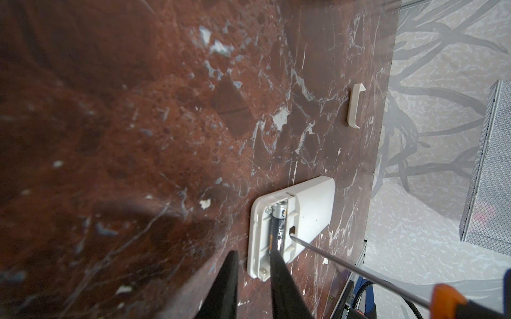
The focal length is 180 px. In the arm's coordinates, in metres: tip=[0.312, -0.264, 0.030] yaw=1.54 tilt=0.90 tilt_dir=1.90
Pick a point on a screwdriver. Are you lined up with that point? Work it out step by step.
Screwdriver: at (445, 299)
Spot straight below the gripper: (227, 245)
Offset right in the picture ≈ 0.021 m
Offset up in the picture ≈ 0.010 m (measured parallel to the ground, though from here the point appears below the landing spot)
Picture right, in the arm's axes = (cos(yaw), sin(yaw)) = (cos(1.54), sin(1.54)) = (0.031, 1.000)
Picture up, in the arm's axes = (-sin(yaw), cos(yaw)) = (-1.000, 0.031)
Move = offset right × picture right + offset up × picture up = 0.021 × (0.031, 1.000) + 0.010 × (-1.000, 0.031) = (-0.009, 0.021) m
Target = tip + move = (0.312, -0.264) + (-0.009, 0.021) = (0.303, -0.243) m
Length of the move = √((-0.009)² + 0.021²) = 0.023 m
Lined up (within 0.02 m)? 0.023 ≥ 0.02, so no
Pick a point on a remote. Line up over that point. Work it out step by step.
Remote: at (312, 210)
Spot straight below the gripper: (227, 245)
Offset right in the picture ≈ 0.080 m
Offset up in the picture ≈ -0.003 m
Picture right, in the arm's axes = (cos(yaw), sin(yaw)) = (cos(1.54), sin(1.54)) = (0.031, 1.000)
Picture up, in the arm's axes = (-sin(yaw), cos(yaw)) = (-1.000, 0.031)
Move = offset right × picture right + offset up × picture up = 0.080 × (0.031, 1.000) + (-0.003) × (-1.000, 0.031) = (0.005, 0.080) m
Target = tip + move = (0.312, -0.264) + (0.005, 0.080) = (0.317, -0.184) m
Length of the move = √(0.005² + 0.080²) = 0.080 m
Lined up to begin with (within 0.02 m)? 0.080 ≥ 0.02, so no
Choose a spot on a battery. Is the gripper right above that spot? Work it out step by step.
Battery: at (277, 223)
Spot straight below the gripper: (227, 245)
Offset right in the picture ≈ 0.034 m
Offset up in the picture ≈ 0.003 m
Picture right, in the arm's axes = (cos(yaw), sin(yaw)) = (cos(1.54), sin(1.54)) = (0.031, 1.000)
Picture up, in the arm's axes = (-sin(yaw), cos(yaw)) = (-1.000, 0.031)
Move = offset right × picture right + offset up × picture up = 0.034 × (0.031, 1.000) + 0.003 × (-1.000, 0.031) = (-0.002, 0.034) m
Target = tip + move = (0.312, -0.264) + (-0.002, 0.034) = (0.310, -0.230) m
Length of the move = √((-0.002)² + 0.034²) = 0.034 m
Lined up (within 0.02 m)? 0.034 ≥ 0.02, so no
